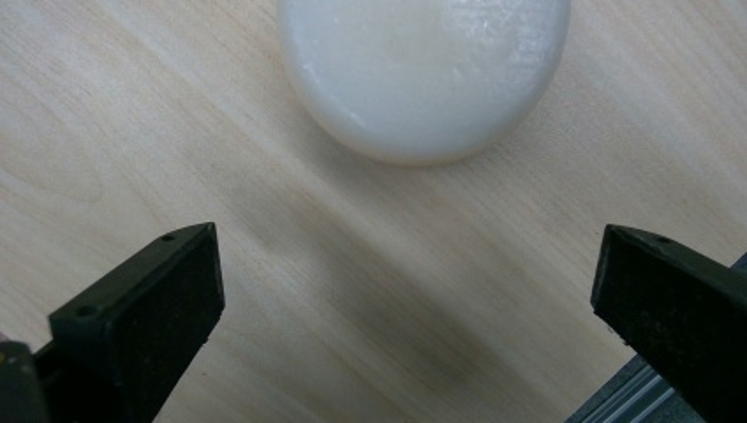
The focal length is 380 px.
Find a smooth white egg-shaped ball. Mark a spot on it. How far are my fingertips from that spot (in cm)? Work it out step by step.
Where the fingertips would meet: pixel (403, 233), depth ≈ 11.2 cm
Smooth white egg-shaped ball: pixel (421, 74), depth ≈ 8.1 cm
Forward = object depth − fingertip depth = 8.1 − 11.2 = -3.1 cm
Right of the fingertips ≈ 0.2 cm
Down from the fingertips ≈ -3.5 cm
Total distance = √(forward² + right² + down²) = √((-3.1)² + 0.2² + (-3.5)²) = 4.7 cm
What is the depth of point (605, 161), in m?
0.122
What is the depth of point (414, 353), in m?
0.136
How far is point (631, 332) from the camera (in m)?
0.079
